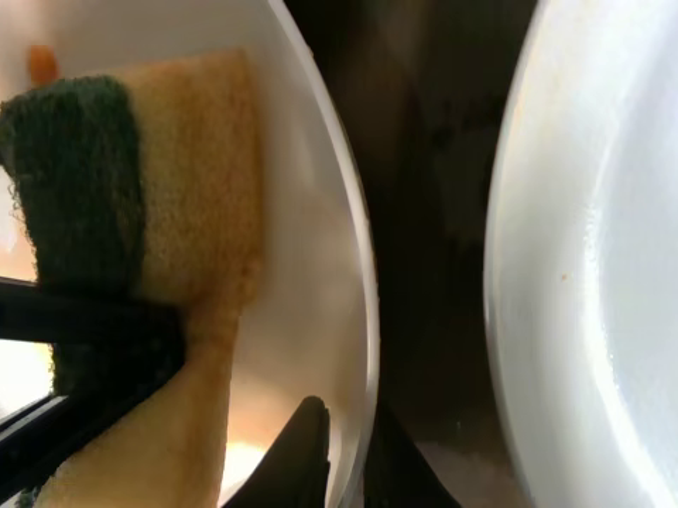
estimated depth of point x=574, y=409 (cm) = 6.8
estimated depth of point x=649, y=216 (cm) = 6.2
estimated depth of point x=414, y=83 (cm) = 8.6
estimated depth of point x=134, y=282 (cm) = 8.9
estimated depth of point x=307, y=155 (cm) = 9.7
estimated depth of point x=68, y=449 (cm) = 8.3
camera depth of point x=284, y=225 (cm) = 10.2
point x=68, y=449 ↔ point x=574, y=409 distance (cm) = 8.6
